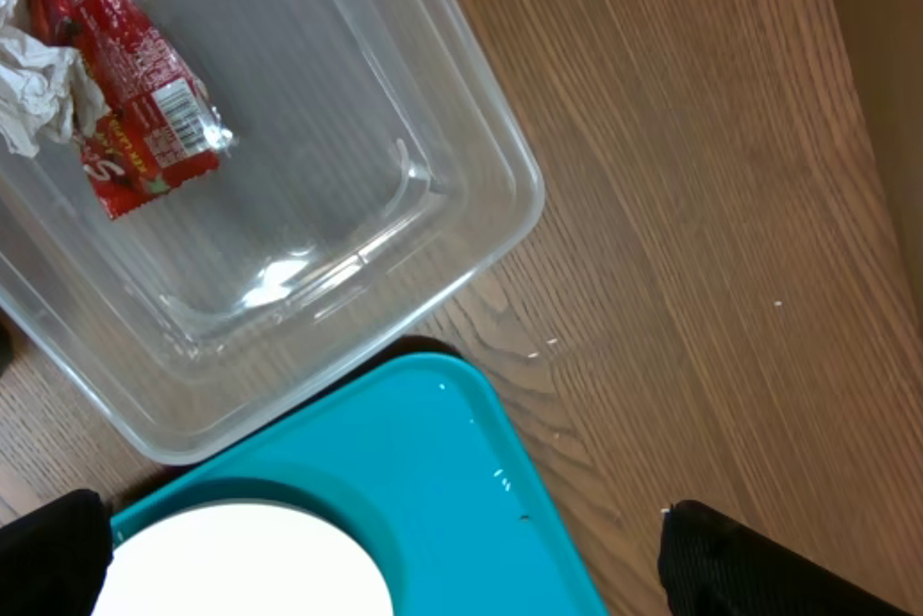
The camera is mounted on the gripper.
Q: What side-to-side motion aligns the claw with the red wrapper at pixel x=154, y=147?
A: The left-right offset of the red wrapper at pixel x=154, y=147 with respect to the end effector is 4.1 in to the left.
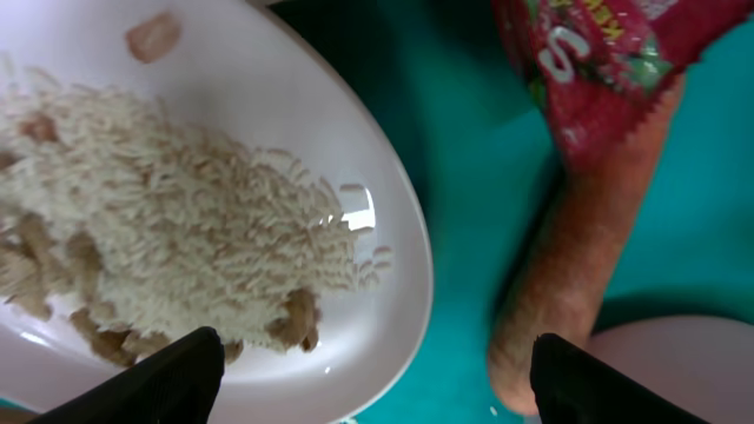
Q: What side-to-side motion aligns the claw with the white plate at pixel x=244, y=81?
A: The left-right offset of the white plate at pixel x=244, y=81 with respect to the end effector is 1.3 in to the left.
